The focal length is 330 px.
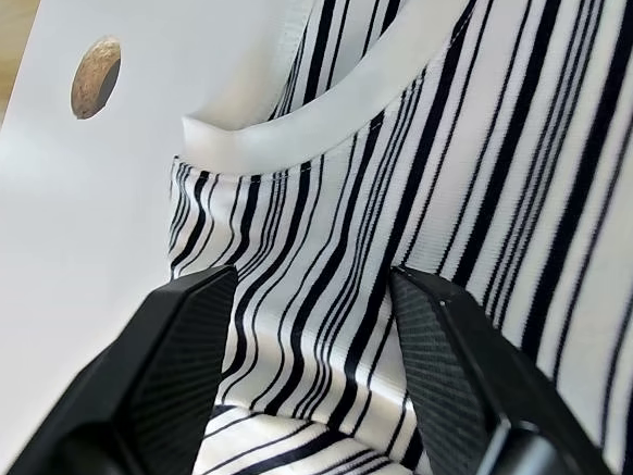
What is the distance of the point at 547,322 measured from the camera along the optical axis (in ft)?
0.255

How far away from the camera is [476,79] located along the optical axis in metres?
0.094

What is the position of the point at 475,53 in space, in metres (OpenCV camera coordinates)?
(0.044, -0.051, 0.094)

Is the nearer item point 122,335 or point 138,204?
point 122,335

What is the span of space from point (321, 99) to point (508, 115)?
58mm

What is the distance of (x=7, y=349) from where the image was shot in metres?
0.200

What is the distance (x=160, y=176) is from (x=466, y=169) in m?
0.125

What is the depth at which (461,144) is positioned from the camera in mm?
94

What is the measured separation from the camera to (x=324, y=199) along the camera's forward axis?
0.367 feet

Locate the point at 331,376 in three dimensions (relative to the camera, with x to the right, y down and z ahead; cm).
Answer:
(0.5, 4.3, 9.9)

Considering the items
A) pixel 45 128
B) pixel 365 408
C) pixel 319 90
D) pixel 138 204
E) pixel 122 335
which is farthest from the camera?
pixel 45 128

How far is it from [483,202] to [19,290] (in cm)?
25.5

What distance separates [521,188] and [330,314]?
64 millimetres

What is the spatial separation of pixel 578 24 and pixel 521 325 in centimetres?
7.6

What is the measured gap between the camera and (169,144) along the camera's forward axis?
15.0 cm

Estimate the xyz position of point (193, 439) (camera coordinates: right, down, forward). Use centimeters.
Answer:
(-2.7, 4.4, 7.0)

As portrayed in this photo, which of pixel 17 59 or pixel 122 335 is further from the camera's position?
pixel 17 59

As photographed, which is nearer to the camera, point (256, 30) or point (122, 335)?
point (122, 335)

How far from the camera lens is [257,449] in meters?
0.105

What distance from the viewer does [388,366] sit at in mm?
94

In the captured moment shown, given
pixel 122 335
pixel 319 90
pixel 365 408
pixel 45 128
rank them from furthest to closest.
pixel 45 128, pixel 319 90, pixel 365 408, pixel 122 335

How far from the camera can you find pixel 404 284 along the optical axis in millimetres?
88

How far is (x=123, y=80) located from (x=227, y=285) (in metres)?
0.144
